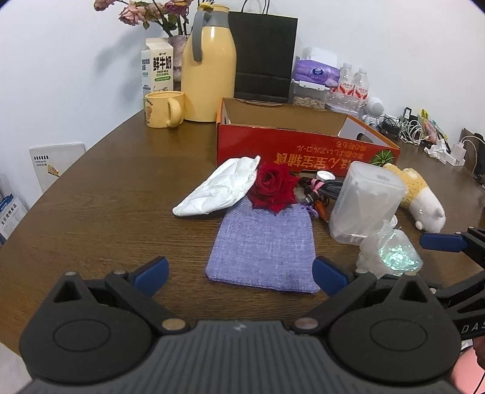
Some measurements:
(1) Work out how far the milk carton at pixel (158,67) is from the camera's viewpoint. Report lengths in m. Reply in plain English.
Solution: In this image, the depth of the milk carton at pixel (158,67) is roughly 0.505 m.
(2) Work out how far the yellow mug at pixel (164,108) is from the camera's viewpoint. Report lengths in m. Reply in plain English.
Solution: In this image, the depth of the yellow mug at pixel (164,108) is roughly 0.455 m.
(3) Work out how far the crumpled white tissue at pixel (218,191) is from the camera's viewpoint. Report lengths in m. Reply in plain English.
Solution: In this image, the depth of the crumpled white tissue at pixel (218,191) is roughly 0.227 m.
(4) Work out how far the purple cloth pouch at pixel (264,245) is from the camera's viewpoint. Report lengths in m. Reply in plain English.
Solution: In this image, the depth of the purple cloth pouch at pixel (264,245) is roughly 0.215 m.
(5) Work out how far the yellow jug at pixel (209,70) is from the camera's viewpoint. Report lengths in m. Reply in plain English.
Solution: In this image, the depth of the yellow jug at pixel (209,70) is roughly 0.456 m.
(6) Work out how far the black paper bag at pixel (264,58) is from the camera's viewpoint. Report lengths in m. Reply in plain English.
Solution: In this image, the depth of the black paper bag at pixel (264,58) is roughly 0.560 m.
